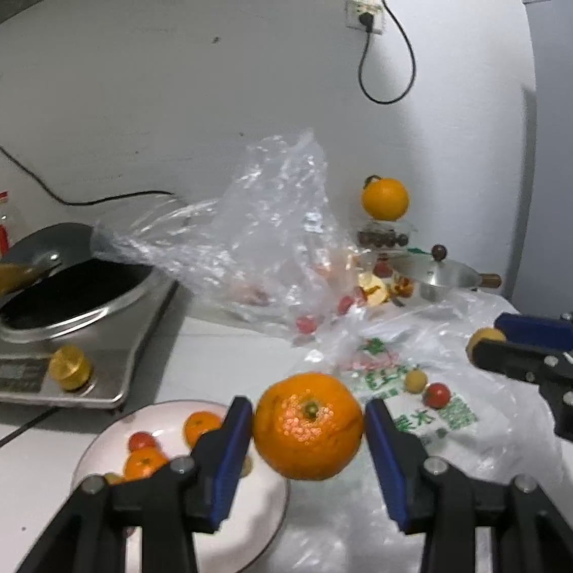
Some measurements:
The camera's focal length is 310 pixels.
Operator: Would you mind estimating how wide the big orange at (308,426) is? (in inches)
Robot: The width of the big orange at (308,426) is 1.7 inches.
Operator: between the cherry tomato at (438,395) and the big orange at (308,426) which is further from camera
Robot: Comparing how far the cherry tomato at (438,395) and the big orange at (308,426) are from the camera, the farther is the cherry tomato.
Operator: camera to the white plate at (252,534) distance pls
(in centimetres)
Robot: The white plate at (252,534) is at a depth of 18.1 centimetres.
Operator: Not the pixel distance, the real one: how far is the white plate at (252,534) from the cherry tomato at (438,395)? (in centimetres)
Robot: The cherry tomato at (438,395) lies at a distance from the white plate at (252,534) of about 22.4 centimetres.
